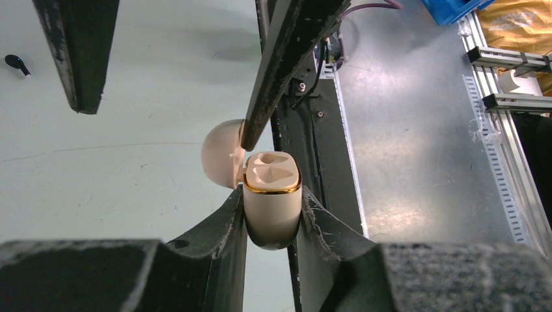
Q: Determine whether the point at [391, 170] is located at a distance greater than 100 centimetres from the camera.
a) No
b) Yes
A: a
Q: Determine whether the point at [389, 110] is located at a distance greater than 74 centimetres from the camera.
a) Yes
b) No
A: b
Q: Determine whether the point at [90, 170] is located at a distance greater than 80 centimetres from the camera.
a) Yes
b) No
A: b
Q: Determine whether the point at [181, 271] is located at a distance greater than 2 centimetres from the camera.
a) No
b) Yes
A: b
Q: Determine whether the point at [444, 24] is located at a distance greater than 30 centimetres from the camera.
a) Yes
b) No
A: a
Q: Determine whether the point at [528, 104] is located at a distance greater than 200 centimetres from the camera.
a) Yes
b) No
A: b
